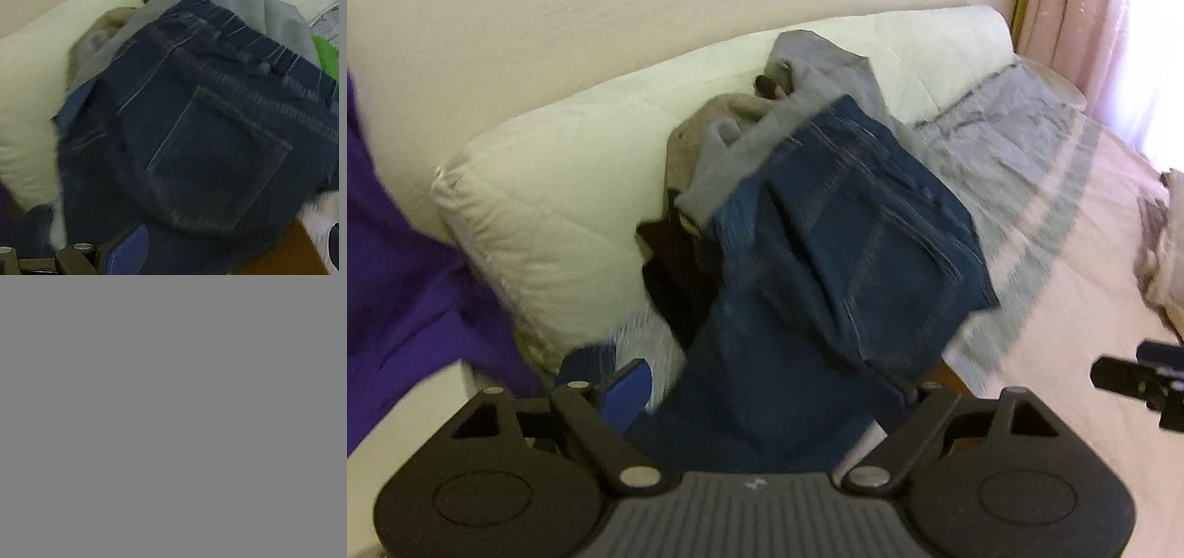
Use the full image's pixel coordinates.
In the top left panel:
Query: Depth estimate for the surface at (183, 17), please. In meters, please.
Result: It's 0.442 meters away.
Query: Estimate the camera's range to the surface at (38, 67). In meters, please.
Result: Maybe 0.572 meters.
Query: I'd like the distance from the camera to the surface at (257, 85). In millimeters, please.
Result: 388 millimeters or so.
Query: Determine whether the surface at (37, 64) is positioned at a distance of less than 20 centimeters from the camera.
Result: No.
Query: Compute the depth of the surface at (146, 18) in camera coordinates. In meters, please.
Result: Depth: 0.477 meters.
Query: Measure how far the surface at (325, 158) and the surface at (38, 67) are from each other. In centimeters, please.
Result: My estimate is 46.5 centimeters.
